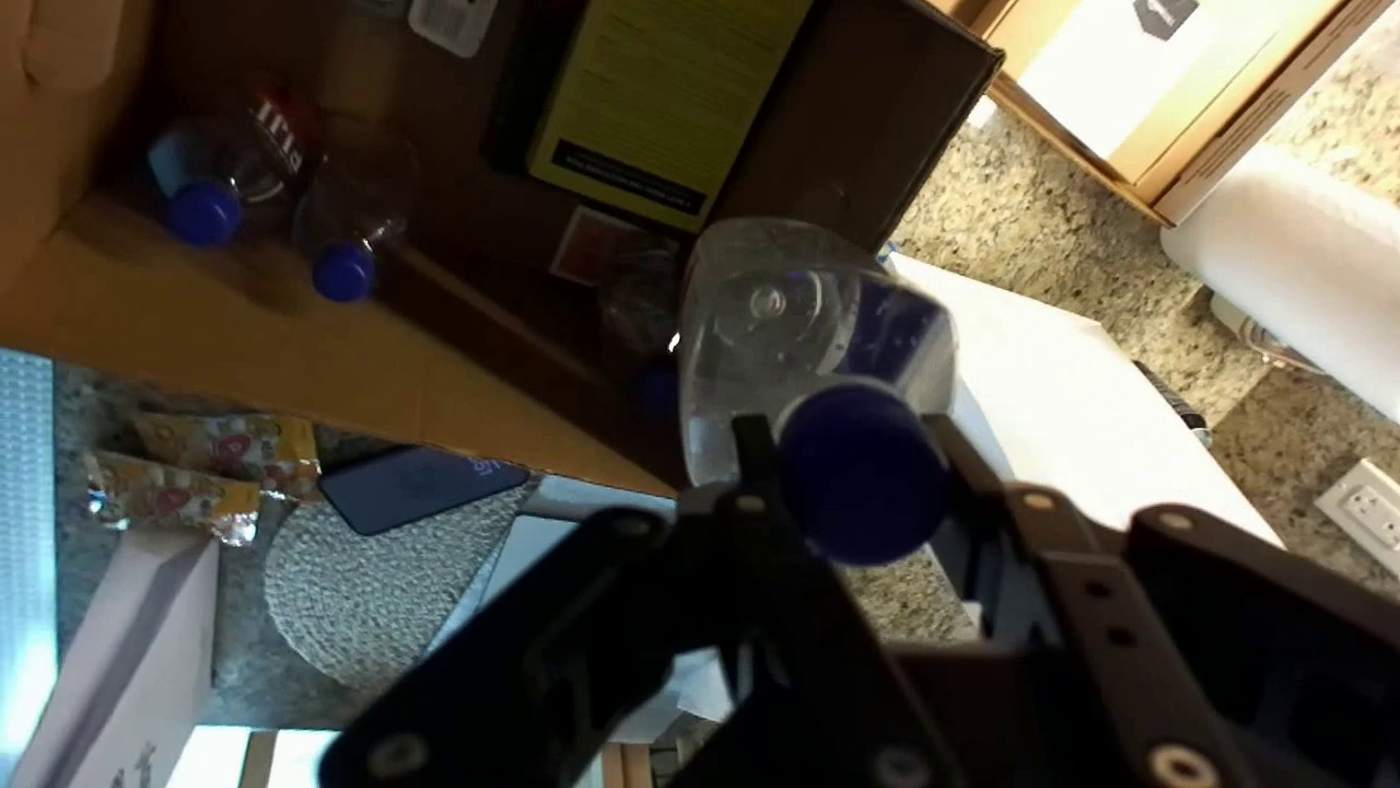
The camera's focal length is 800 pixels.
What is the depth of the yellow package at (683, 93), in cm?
56.7
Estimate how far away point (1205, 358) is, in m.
0.934
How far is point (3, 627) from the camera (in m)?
0.647
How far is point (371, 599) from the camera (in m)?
0.706
